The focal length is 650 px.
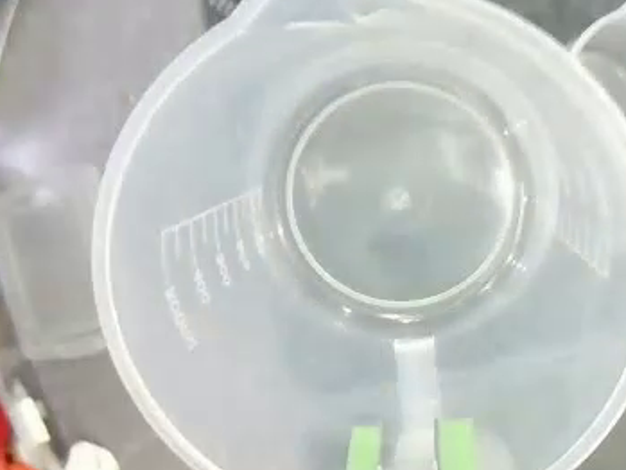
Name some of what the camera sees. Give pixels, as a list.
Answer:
- clear plastic measuring jug [388,210]

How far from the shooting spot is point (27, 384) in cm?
140.3

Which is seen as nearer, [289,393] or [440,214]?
[289,393]

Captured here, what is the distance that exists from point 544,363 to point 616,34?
0.22 metres

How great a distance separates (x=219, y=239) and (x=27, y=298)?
144.0 centimetres

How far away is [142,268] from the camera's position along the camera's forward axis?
0.374 feet

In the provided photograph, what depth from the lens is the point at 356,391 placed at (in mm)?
153

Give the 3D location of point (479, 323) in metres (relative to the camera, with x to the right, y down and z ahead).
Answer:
(0.045, 0.024, 0.172)

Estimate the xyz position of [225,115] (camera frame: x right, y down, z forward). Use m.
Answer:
(-0.018, -0.024, 0.128)

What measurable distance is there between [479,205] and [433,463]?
0.267ft

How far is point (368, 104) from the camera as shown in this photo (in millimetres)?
174

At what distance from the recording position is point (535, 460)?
0.348 feet

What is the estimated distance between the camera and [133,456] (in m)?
1.42

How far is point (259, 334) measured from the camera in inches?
5.95

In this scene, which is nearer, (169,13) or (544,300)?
(544,300)

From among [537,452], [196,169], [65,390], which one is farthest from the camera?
[65,390]

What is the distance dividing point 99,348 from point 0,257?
32.9 centimetres

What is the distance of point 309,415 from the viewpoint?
0.14 m
